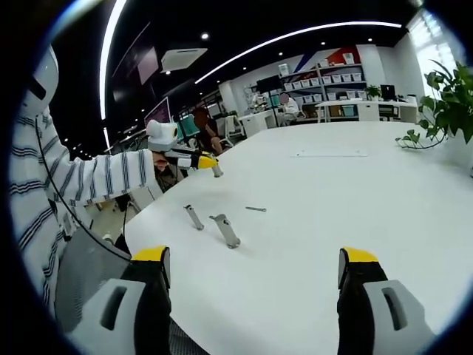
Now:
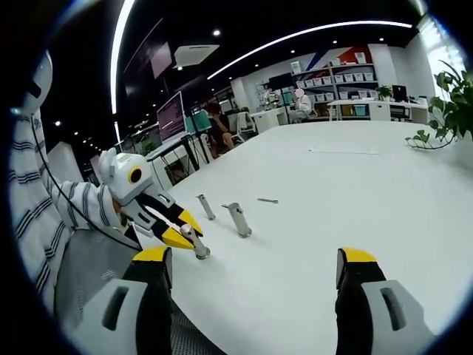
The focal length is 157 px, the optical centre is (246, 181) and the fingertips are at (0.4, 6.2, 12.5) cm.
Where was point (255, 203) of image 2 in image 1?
[243, 211]
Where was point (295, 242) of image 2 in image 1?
[285, 251]
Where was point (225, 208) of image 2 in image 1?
[212, 220]
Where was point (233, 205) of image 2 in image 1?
[220, 217]
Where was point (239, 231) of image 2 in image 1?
[228, 241]
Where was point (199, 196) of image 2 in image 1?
[187, 206]
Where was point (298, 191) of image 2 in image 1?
[287, 198]
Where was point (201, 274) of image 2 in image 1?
[191, 286]
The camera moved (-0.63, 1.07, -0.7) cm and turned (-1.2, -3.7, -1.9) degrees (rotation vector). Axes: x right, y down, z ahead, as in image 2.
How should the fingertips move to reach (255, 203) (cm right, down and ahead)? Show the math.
In image 1: (243, 211)
Lens distortion: small
Without the rotation = (243, 211) rotated by (1.2, 3.7, 1.9) degrees = (252, 208)
Parallax in y = 208 - 203 = 5 px, too small to triangulate
Depth by eye ≈ 35.4 cm
Right of the camera = (x - centre x) · depth / focal length = (255 - 246) · 35.4 / 157 = 2.0 cm
Down from the camera = (y - centre y) · depth / focal length = (203 - 181) · 35.4 / 157 = 5.0 cm
Offset = (right, down, depth) - fingertips = (2.0, 5.0, 35.4) - (0.4, 6.2, 12.5) = (1.6, -1.2, 22.9) cm
Between the fingers? no
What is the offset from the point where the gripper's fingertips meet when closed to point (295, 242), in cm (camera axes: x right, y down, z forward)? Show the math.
In image 1: (285, 251)
Lens distortion: small
Without the rotation = (285, 251) rotated by (1.2, 3.7, 1.9) degrees = (293, 250)
Parallax in y = 250 - 242 = 8 px, too small to triangulate
Depth by eye ≈ 22.1 cm
Right of the camera ≈ 7.6 cm
Down from the camera ≈ 9.5 cm
Offset = (right, down, depth) - fingertips = (7.6, 9.5, 22.1) - (0.4, 6.2, 12.5) = (7.2, 3.3, 9.6) cm
Between the fingers? no
